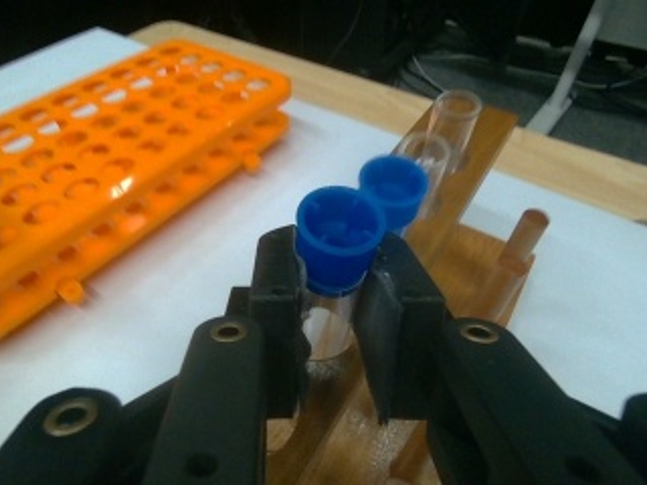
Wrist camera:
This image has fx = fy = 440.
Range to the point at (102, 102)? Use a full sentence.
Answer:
The range from the camera to the point at (102, 102) is 26.9 cm.
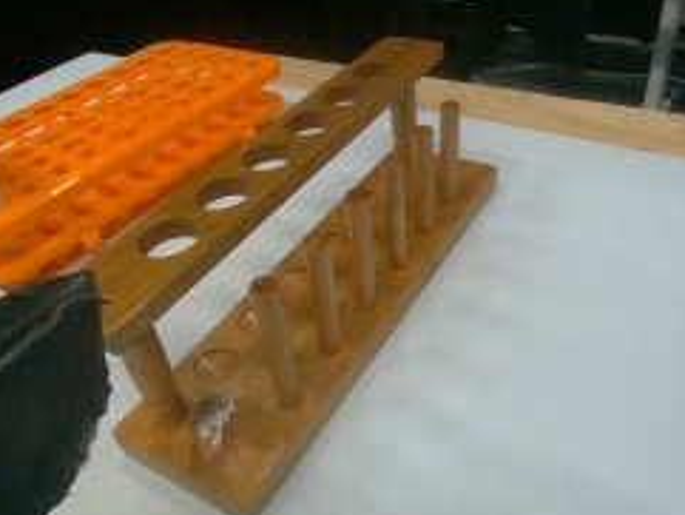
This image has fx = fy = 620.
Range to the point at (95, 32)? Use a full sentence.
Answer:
The range from the camera to the point at (95, 32) is 133.7 cm.
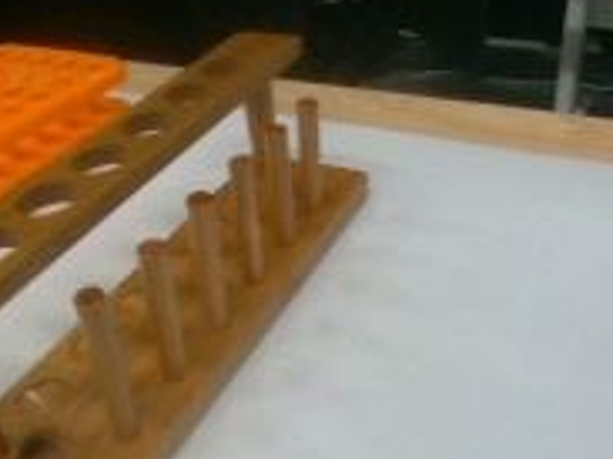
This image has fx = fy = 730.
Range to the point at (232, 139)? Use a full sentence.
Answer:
The range from the camera to the point at (232, 139) is 46.1 cm.
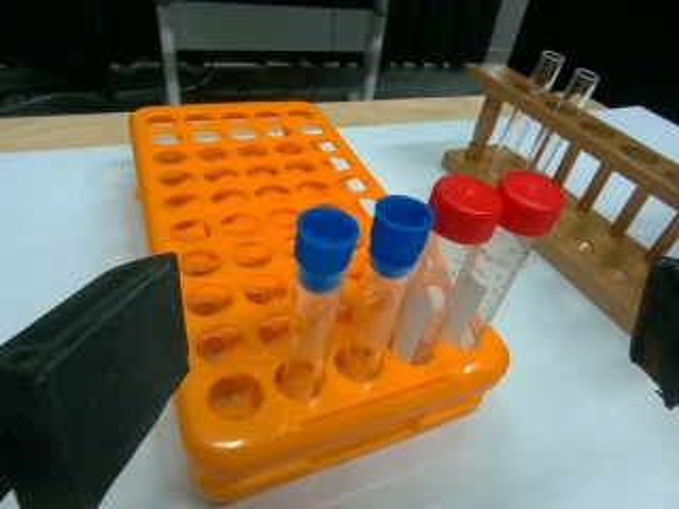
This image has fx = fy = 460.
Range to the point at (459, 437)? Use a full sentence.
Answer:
The range from the camera to the point at (459, 437) is 20.3 cm.
